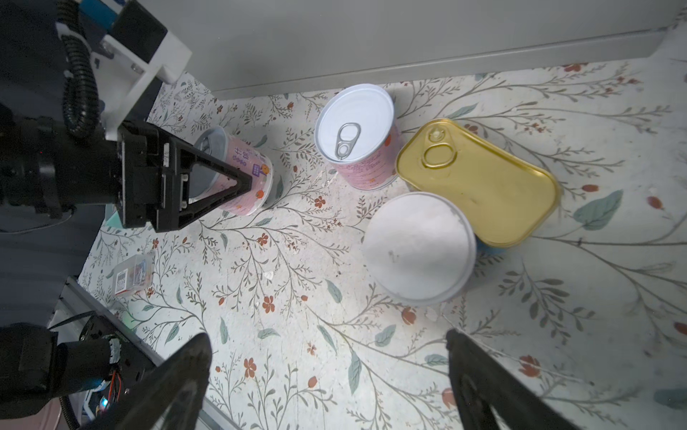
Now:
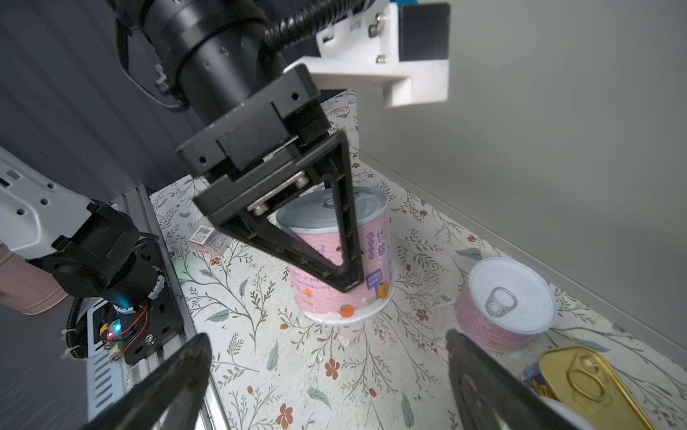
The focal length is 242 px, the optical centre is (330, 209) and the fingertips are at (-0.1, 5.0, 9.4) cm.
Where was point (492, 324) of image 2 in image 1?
[348, 166]
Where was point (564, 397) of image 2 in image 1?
[422, 184]
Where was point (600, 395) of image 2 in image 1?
[452, 155]
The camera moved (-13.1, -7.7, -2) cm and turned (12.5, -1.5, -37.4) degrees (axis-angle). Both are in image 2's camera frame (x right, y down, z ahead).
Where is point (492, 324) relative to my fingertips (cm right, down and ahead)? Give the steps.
Match in image 1: (348, 166)
Lens distortion: small
Without the rotation = (348, 166) rotated by (-12.5, 1.5, 37.4) degrees = (359, 237)
Shift in x = 359 - 492 = -133 px
Pixels from centre = 359 - 330 = 29 px
Depth = (focal length · move right - pixels from centre · move ahead) / shift = (242 · (-13.1) - 29 · (-2)) / (-133) = (-3170.2 - (-58)) / (-133) = -3112.2 / (-133) = 23.4 cm
Right of the camera ≈ 15.7 cm
Down from the camera ≈ 10.5 cm
Offset = (right, down, depth) - fingertips = (15.7, 10.5, 23.4) - (-0.1, 5.0, 9.4) = (15.8, 5.5, 14.0) cm
If I closed now, would that point be between the fingertips? no
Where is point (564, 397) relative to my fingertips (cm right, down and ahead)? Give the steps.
Match in image 1: (422, 184)
Lens distortion: small
Without the rotation = (422, 184) rotated by (-12.5, 1.5, 37.4) degrees = (411, 299)
Shift in x = 411 - 564 = -153 px
Pixels from centre = 411 - 330 = 81 px
Depth = (focal length · move right - pixels from centre · move ahead) / shift = (242 · (-13.1) - 81 · (-2)) / (-153) = (-3170.2 - (-162)) / (-153) = -3008.2 / (-153) = 19.7 cm
Right of the camera ≈ 19.1 cm
Down from the camera ≈ 14.4 cm
Offset = (right, down, depth) - fingertips = (19.1, 14.4, 19.7) - (-0.1, 5.0, 9.4) = (19.2, 9.4, 10.3) cm
If I closed now, would that point be between the fingertips? no
